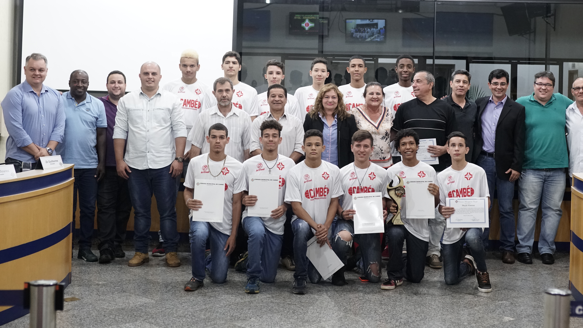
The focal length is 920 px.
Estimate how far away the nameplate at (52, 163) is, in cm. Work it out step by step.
Opposite edges: (41, 163), (62, 161)
Real size ≈ 16.0 cm
Size in the image = √((62 − 41)² + (163 − 161)²) = 21 px
Depth = focal length × real size / size in the image = 920 × 16.0 / 21 = 701.0 cm
